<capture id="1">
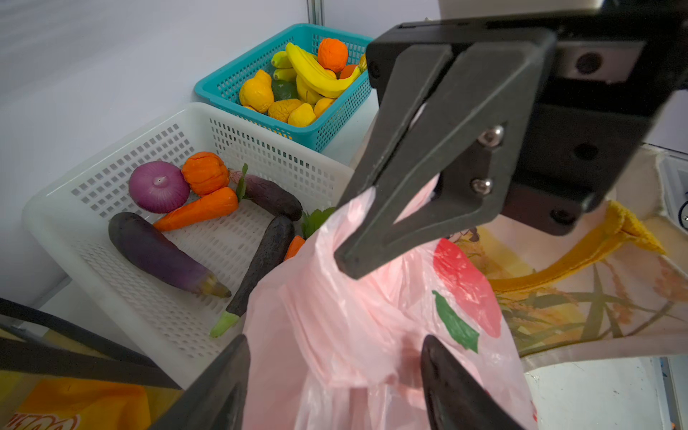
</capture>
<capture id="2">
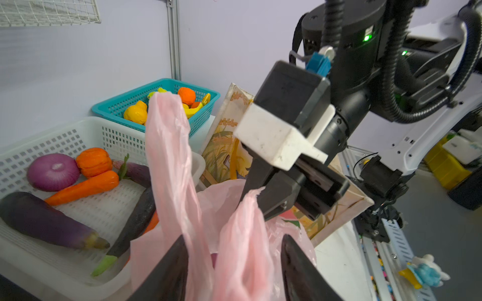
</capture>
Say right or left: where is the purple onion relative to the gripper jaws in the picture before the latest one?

left

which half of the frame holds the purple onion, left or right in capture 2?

left

